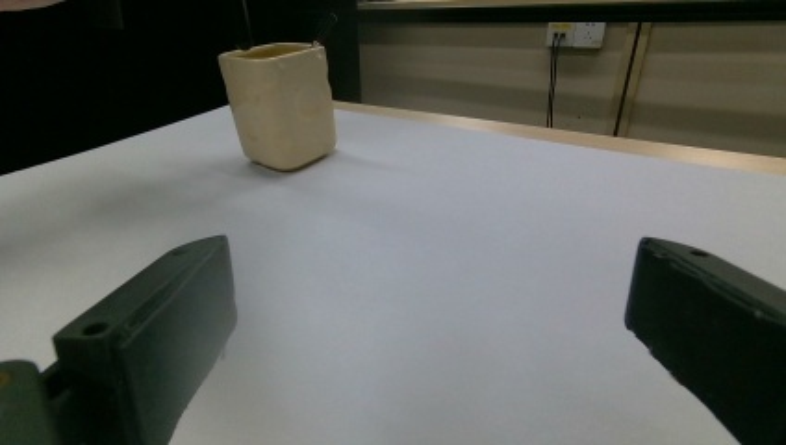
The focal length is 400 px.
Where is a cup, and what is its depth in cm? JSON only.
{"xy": [273, 75], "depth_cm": 34.9}
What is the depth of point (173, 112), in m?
0.898
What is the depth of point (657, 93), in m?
1.275
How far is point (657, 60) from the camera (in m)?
1.234
